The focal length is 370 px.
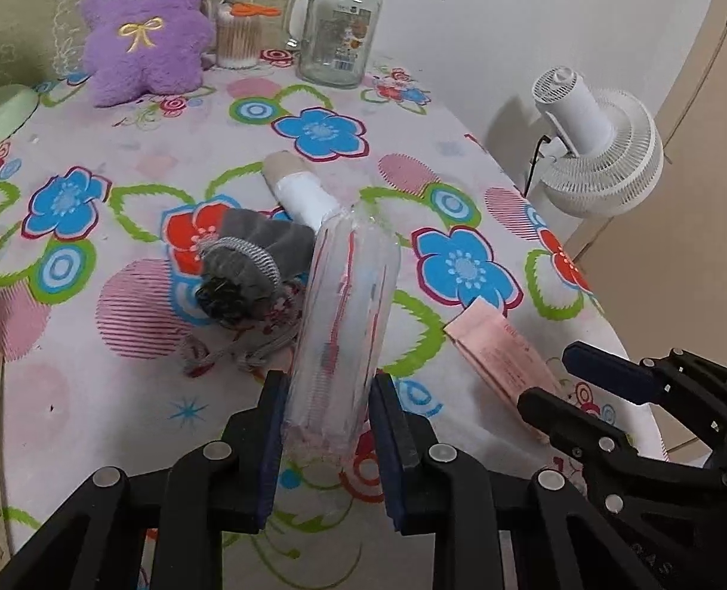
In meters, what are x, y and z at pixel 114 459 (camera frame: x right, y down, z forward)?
(-0.107, 0.074, 0.122)

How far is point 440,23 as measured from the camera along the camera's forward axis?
1.473ft

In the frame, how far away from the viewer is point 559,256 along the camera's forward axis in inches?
11.03

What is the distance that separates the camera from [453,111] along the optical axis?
2.019 feet

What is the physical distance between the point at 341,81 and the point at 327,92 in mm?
21

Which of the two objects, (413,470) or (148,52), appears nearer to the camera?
(413,470)

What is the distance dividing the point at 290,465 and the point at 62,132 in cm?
34.3

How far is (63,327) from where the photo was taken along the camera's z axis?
0.475 ft

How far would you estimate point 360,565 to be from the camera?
0.126m

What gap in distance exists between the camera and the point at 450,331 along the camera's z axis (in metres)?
0.206

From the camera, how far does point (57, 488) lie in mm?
103

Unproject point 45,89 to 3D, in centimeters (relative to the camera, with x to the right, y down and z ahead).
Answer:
(-38.3, -25.6, 26.6)

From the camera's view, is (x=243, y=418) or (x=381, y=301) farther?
(x=381, y=301)

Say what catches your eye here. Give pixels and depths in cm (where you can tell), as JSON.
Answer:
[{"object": "clear plastic packet", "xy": [344, 324]}, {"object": "grey drawstring pouch", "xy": [249, 258], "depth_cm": 15.6}]

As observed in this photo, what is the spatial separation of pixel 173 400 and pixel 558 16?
805 millimetres

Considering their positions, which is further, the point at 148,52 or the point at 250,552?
the point at 148,52

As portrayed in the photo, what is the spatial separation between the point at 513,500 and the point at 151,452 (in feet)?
0.463

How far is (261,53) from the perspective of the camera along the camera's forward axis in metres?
0.385
